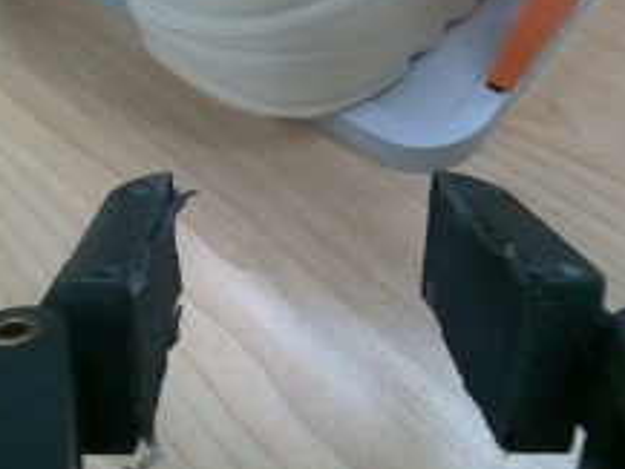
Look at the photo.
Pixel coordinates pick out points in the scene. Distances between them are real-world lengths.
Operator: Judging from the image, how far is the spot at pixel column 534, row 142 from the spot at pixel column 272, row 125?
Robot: Around 7.7 cm.
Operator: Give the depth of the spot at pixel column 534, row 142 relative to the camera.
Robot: 18.3 cm from the camera.
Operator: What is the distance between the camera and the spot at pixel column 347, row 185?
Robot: It's about 18.2 cm away.
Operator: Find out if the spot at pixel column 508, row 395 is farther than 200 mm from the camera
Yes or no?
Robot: No
